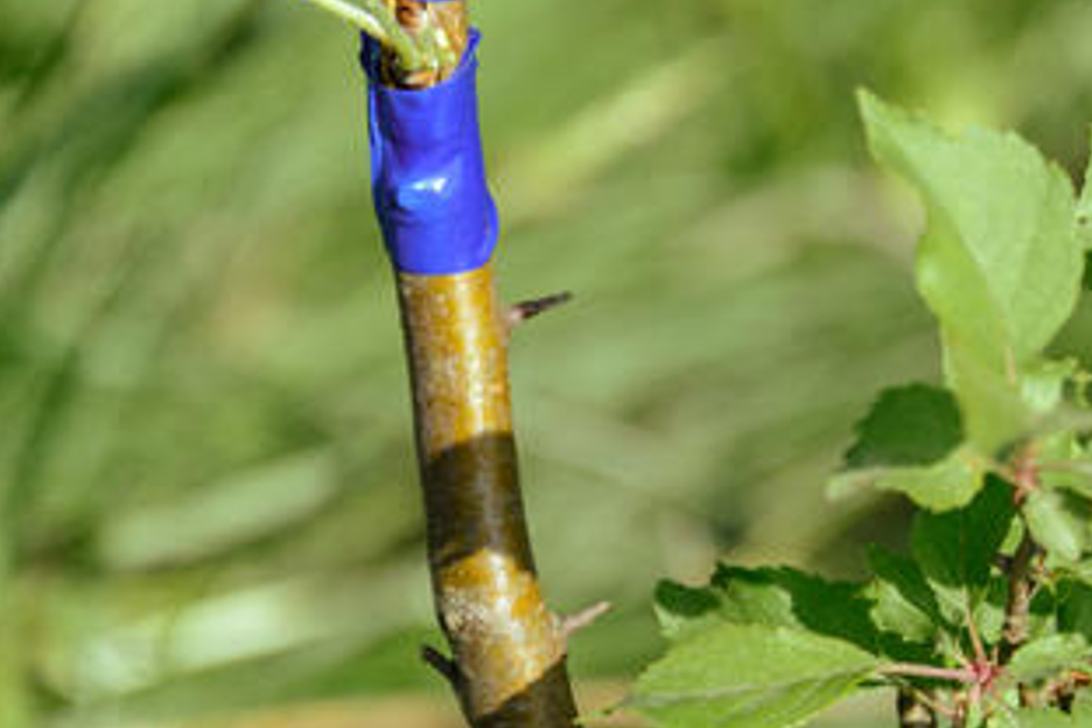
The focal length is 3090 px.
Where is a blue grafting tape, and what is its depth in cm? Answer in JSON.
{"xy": [428, 169], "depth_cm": 58.6}
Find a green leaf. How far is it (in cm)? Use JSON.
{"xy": [985, 257], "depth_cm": 50.8}
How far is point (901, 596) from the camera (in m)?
0.581
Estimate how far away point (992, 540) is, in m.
0.576
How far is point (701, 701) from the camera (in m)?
0.544
